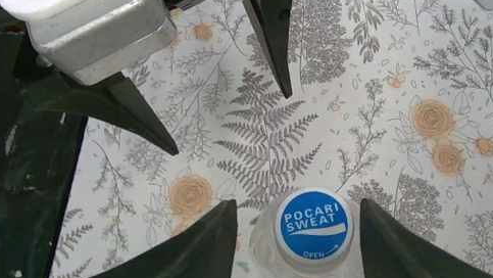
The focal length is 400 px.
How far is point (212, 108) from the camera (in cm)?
39.0
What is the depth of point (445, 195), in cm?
35.8
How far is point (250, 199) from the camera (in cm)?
36.2
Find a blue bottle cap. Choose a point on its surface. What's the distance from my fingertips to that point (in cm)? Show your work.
Where the fingertips would meet: pixel (297, 209), depth ≈ 14.9 cm
Blue bottle cap: pixel (313, 222), depth ≈ 14.1 cm
Ahead = object depth − fingertip depth = 14.1 − 14.9 = -0.8 cm
Right of the fingertips ≈ 0.6 cm
Down from the fingertips ≈ 0.3 cm
Total distance = √(ahead² + right² + down²) = √((-0.8)² + 0.6² + 0.3²) = 1.0 cm
